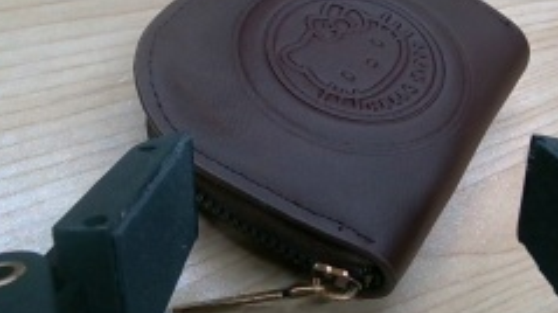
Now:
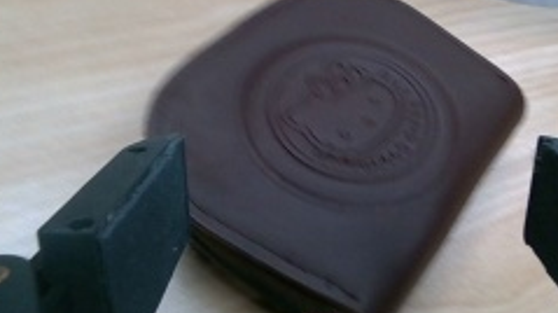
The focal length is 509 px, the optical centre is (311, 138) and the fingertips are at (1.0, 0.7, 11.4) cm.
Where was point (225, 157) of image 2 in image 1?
[223, 98]
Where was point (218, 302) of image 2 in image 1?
[222, 251]
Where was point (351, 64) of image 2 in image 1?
[351, 6]
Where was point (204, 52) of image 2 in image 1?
out of view
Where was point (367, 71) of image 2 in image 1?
[369, 14]
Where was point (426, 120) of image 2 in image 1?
[432, 63]
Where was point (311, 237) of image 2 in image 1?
[321, 178]
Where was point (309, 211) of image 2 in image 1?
[317, 152]
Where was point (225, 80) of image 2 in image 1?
[219, 22]
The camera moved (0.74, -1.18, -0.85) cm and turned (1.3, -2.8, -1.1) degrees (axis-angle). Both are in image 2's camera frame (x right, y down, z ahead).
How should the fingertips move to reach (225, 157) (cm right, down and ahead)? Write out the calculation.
Match in image 1: (223, 98)
Lens distortion: small
Without the rotation = (223, 98) rotated by (-1.3, 2.8, 1.1) degrees = (249, 108)
Disparity in y = 108 - 157 = -49 px
Pixels from centre = 108 - 138 = -30 px
Depth = (focal length * move down - pixels from centre * move ahead) / disparity = (509 * (-1.18) - (-30) * (-0.85)) / (-49) = (-600.62 - 25.5) / (-49) = -626.12 / (-49) = 12.8 cm
Right of the camera = (x - centre x) * depth / focal length = (225 - 311) * 12.8 / 509 = -2.2 cm
Down from the camera = (y - centre y) * depth / focal length = (157 - 138) * 12.8 / 509 = 0.5 cm
From the fingertips = (right, down, depth) - fingertips = (-2.2, 0.5, 12.8) - (1.0, 0.7, 11.4) = (-3.2, -0.2, 1.4) cm
Between the fingers? maybe
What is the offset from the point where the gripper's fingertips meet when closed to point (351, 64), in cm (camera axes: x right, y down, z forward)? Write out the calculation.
Match in image 1: (351, 6)
Lens distortion: small
Without the rotation = (351, 6) rotated by (-1.3, 2.8, 1.1) degrees = (378, 19)
Disparity in y = 19 - 64 = -45 px
Pixels from centre = 19 - 138 = -119 px
Depth = (focal length * move down - pixels from centre * move ahead) / disparity = (509 * (-1.18) - (-119) * (-0.85)) / (-45) = (-600.62 - 101.15) / (-45) = -701.77 / (-45) = 15.6 cm
Right of the camera = (x - centre x) * depth / focal length = (351 - 311) * 15.6 / 509 = 1.2 cm
Down from the camera = (y - centre y) * depth / focal length = (64 - 138) * 15.6 / 509 = -2.3 cm
From the fingertips = (right, down, depth) - fingertips = (1.2, -2.3, 15.6) - (1.0, 0.7, 11.4) = (0.2, -3.0, 4.2) cm
Between the fingers? no
